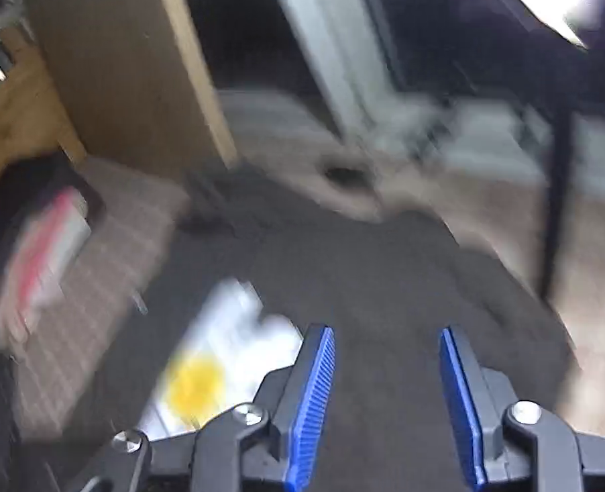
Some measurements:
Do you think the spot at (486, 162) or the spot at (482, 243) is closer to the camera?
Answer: spot at (482, 243)
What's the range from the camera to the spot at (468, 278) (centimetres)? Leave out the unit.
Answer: 26.5
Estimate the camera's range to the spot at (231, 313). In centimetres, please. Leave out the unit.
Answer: 34.2
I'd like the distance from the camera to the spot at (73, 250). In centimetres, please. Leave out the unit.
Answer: 52.8
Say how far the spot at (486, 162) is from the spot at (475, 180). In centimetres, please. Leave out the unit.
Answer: 2.3
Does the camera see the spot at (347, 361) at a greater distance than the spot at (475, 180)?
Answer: nope
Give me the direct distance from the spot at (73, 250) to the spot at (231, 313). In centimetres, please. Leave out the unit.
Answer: 33.3
